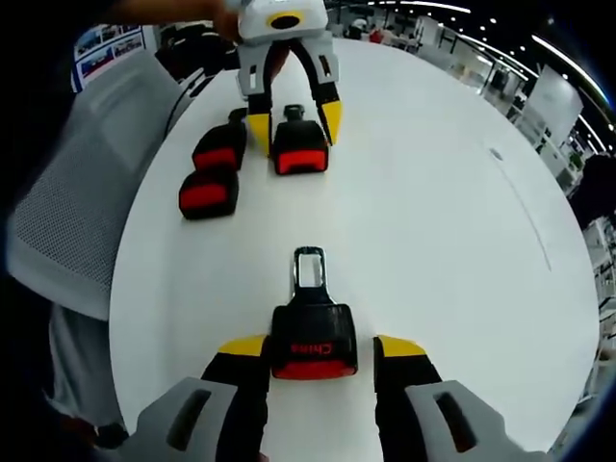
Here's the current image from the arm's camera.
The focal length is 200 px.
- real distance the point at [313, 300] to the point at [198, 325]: 93 mm
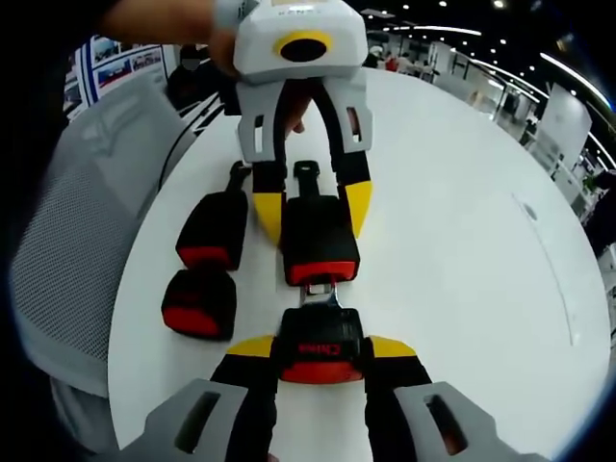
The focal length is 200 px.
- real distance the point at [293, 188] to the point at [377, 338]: 173 mm
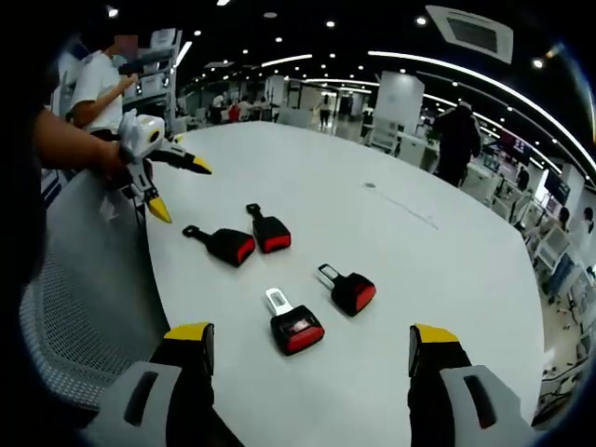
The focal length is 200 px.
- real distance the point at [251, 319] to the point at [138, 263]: 248 mm
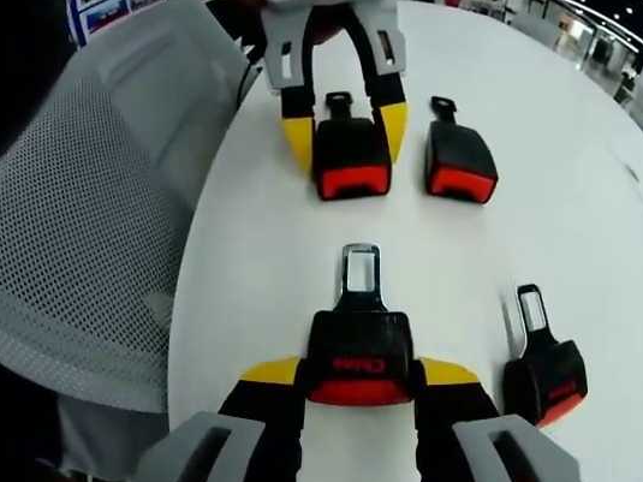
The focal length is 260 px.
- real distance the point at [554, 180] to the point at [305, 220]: 255 mm
